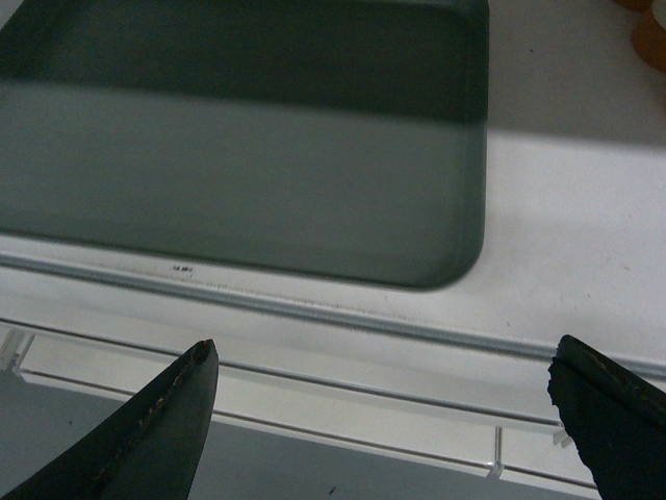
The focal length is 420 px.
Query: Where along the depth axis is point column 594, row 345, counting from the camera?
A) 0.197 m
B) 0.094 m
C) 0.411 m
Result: A) 0.197 m
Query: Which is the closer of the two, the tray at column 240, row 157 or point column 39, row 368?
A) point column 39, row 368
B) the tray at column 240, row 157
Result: B) the tray at column 240, row 157
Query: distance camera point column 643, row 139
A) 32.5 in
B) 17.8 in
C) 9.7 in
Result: C) 9.7 in
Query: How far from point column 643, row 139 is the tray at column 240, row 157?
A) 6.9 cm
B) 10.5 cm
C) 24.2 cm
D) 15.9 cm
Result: C) 24.2 cm
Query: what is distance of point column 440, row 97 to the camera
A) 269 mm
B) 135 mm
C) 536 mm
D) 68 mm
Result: A) 269 mm
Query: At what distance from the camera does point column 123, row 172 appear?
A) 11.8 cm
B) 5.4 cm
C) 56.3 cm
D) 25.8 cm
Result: D) 25.8 cm
